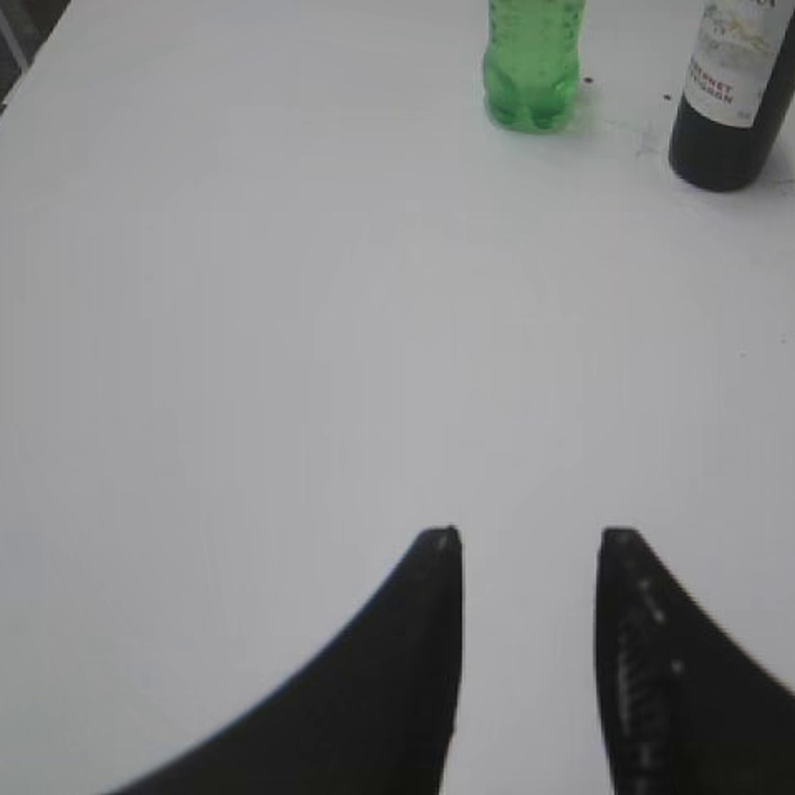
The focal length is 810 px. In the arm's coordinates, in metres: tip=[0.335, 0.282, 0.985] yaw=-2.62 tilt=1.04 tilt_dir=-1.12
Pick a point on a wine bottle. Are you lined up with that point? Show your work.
Wine bottle: at (756, 42)
Going straight down, the gripper lands: below the image
Offset right in the image ≈ 0.123 m
Offset up in the image ≈ 0.332 m
Image right, in the arm's axes = (cos(yaw), sin(yaw)) = (cos(-2.62), sin(-2.62)) = (-0.867, -0.498)
Image up, in the arm's axes = (-sin(yaw), cos(yaw)) = (0.498, -0.867)
Move = offset right × image right + offset up × image up = 0.123 × (-0.867, -0.498) + 0.332 × (0.498, -0.867) = (0.059, -0.349) m
Goal = tip + move = (0.335, 0.282) + (0.059, -0.349) = (0.394, -0.067) m
Distance to move = √(0.059² + (-0.349)²) = 0.354 m
Lined up (within 0.02 m)? 0.354 ≥ 0.02, so no
